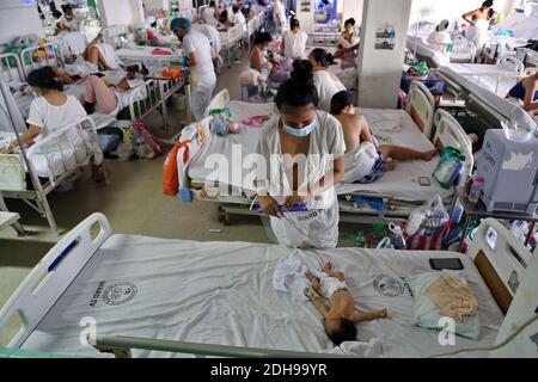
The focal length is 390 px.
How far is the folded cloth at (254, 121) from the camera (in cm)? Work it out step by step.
Edges: (241, 121), (269, 119)
Actual span across the view ≈ 32.7 cm
Apparent span = √((269 - 241)² + (121 - 119)²) = 28 px
Depth = focal length · actual span / apparent span = 390 · 32.7 / 28 = 455.5 cm
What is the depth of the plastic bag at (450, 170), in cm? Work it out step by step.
Edges: (455, 148), (441, 187)
Actual span across the view ≈ 34.7 cm
Apparent span = √((455 - 441)² + (187 - 148)²) = 41 px
Depth = focal length · actual span / apparent span = 390 · 34.7 / 41 = 330.1 cm
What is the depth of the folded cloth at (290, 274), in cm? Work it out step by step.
Edges: (292, 253), (293, 298)
Actual span across the view ≈ 27.5 cm
Apparent span = √((293 - 292)² + (298 - 253)²) = 45 px
Depth = focal length · actual span / apparent span = 390 · 27.5 / 45 = 238.3 cm
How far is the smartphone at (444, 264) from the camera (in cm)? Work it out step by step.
Edges: (429, 264), (462, 263)
Actual span across the view ≈ 21.3 cm
Apparent span = √((462 - 429)² + (264 - 263)²) = 33 px
Depth = focal length · actual span / apparent span = 390 · 21.3 / 33 = 251.7 cm
